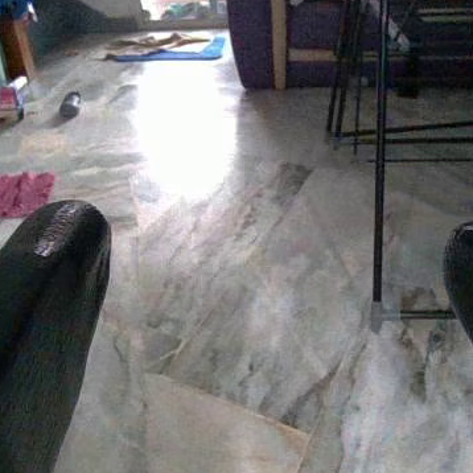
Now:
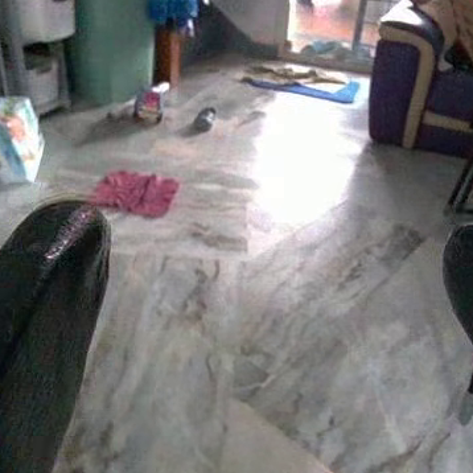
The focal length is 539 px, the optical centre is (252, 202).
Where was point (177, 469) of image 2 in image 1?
[102, 460]
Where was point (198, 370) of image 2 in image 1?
[107, 356]
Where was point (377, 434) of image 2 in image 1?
[297, 365]
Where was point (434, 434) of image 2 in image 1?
[351, 349]
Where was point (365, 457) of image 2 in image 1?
[290, 391]
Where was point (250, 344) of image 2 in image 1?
[156, 315]
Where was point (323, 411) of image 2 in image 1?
[241, 360]
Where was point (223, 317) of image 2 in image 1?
[124, 296]
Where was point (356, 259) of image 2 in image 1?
[248, 205]
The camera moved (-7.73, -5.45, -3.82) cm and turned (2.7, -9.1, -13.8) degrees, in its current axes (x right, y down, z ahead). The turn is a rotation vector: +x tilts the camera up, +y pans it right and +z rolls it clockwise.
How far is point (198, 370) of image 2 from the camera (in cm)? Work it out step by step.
In image 1: (107, 356)
Lens distortion: small
With the camera's turn undone = (107, 356) rotated by (-2.7, 9.1, 13.8) degrees = (159, 350)
Shift in x = 159 - 198 = -39 px
Pixels from centre = 159 - 252 = -93 px
Depth = (focal length × move right - pixels from centre × move ahead) / shift = (539 × (-7.73) - (-93) × (-3.82)) / (-39) = (-4166.47 - 355.26) / (-39) = -4521.73 / (-39) = 115.9 cm
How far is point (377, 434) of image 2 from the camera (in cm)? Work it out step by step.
In image 1: (297, 365)
Lens distortion: small
With the camera's turn undone = (297, 365) rotated by (-2.7, 9.1, 13.8) degrees = (340, 413)
Shift in x = 340 - 377 = -37 px
Pixels from centre = 340 - 252 = 88 px
Depth = (focal length × move right - pixels from centre × move ahead) / shift = (539 × (-7.73) - 88 × (-3.82)) / (-37) = (-4166.47 - (-336.16)) / (-37) = -3830.31 / (-37) = 103.5 cm
